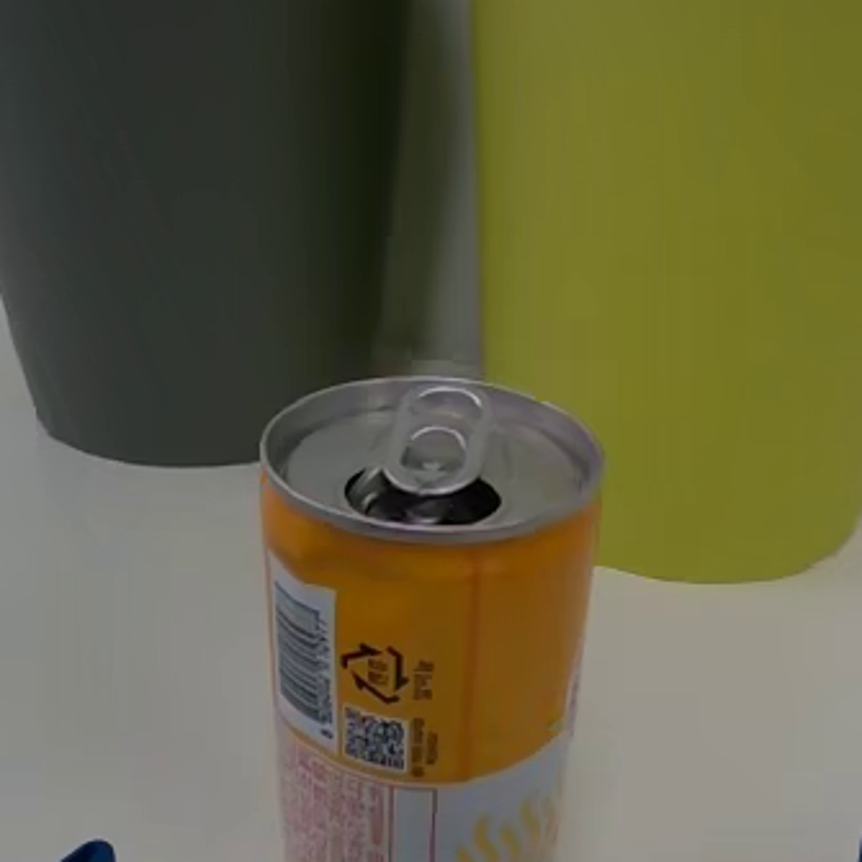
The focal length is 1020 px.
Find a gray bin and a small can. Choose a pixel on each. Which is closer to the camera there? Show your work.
Gray bin: pixel (173, 132), depth ≈ 34.3 cm
Small can: pixel (425, 721), depth ≈ 14.5 cm
Depths: 14.5 < 34.3
Answer: small can
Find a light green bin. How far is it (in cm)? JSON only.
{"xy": [750, 183], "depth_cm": 28.6}
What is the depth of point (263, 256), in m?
0.381
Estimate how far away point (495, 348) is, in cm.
37.8
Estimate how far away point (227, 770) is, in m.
0.276
